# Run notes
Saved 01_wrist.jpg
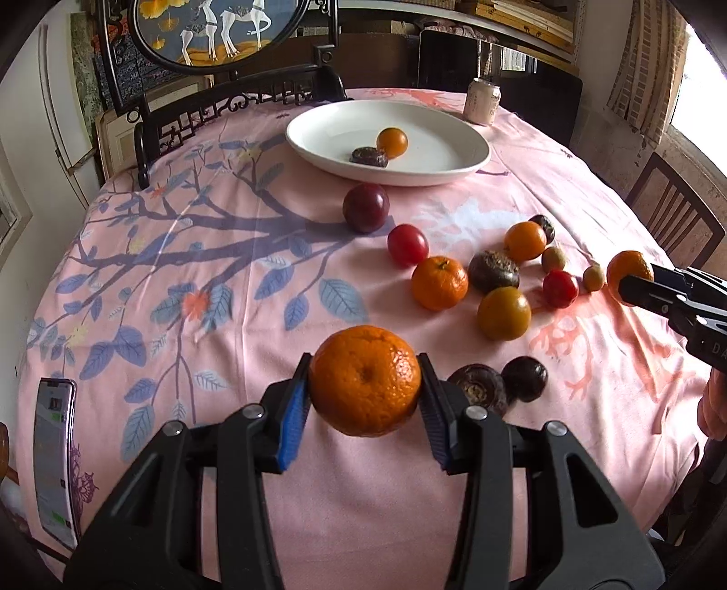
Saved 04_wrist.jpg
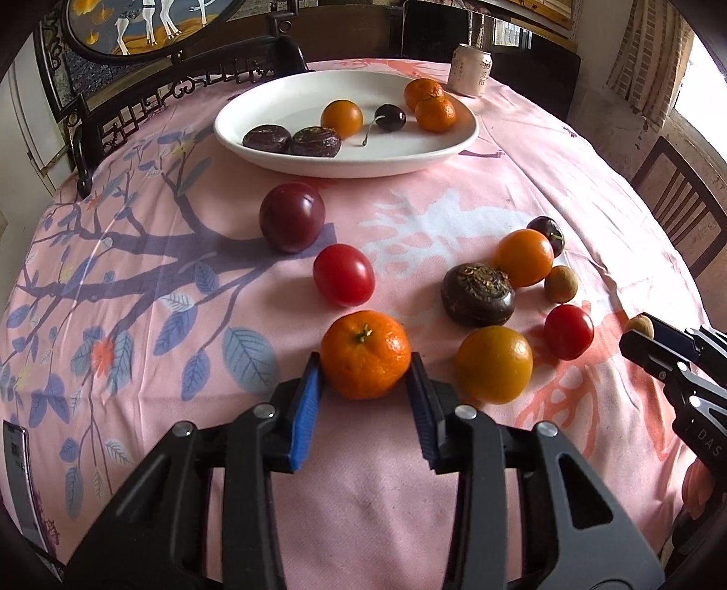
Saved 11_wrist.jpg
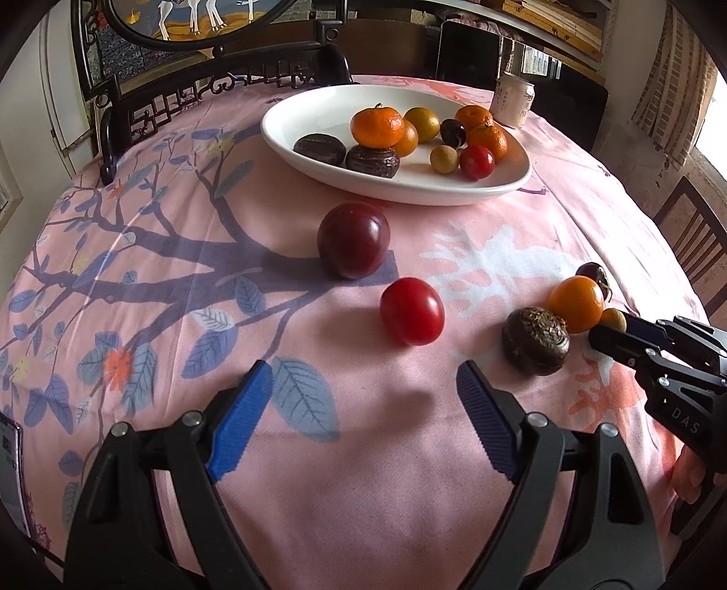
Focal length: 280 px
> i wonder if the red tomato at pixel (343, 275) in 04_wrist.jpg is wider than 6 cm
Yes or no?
no
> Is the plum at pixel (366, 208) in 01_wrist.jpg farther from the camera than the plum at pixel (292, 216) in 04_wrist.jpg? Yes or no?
yes
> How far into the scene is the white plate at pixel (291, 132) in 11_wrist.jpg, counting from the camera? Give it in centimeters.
23.2
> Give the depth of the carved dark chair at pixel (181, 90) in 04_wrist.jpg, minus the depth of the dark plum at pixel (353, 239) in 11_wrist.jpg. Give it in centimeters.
13.9
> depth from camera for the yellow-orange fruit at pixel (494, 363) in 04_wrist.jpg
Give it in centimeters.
10.5
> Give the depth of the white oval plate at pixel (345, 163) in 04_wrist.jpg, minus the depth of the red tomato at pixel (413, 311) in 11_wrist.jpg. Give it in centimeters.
4.2
